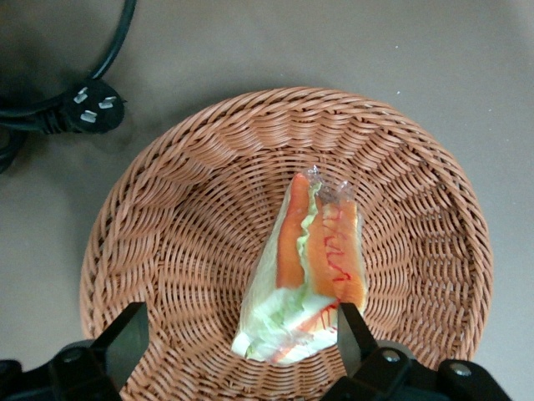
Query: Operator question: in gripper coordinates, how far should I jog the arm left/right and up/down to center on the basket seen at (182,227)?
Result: 5.4 centimeters left, 2.0 centimeters up
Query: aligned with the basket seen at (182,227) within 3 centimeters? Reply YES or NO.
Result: NO
